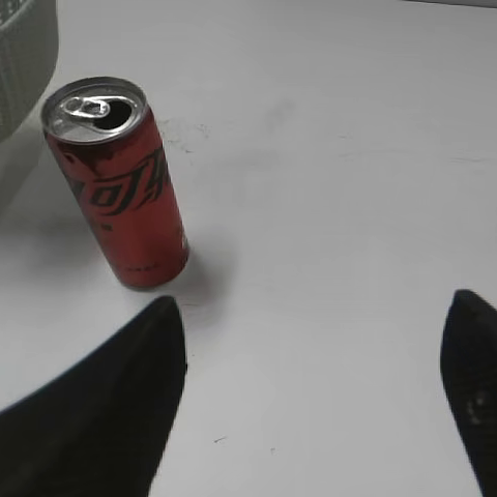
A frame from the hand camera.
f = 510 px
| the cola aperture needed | 6 centimeters |
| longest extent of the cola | 14 centimeters |
